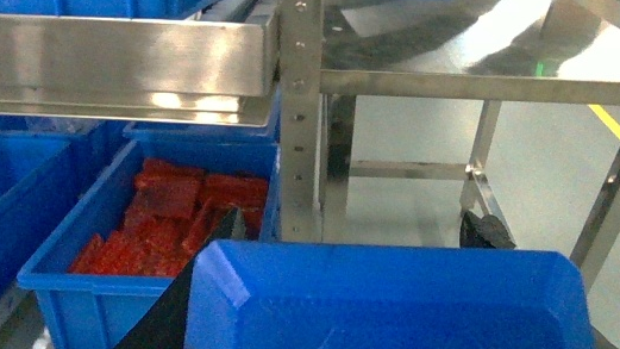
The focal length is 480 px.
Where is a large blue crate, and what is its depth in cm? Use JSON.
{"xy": [404, 319], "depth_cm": 6.7}
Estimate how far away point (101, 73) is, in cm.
44.1
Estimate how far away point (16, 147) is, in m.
1.080
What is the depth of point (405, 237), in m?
1.506
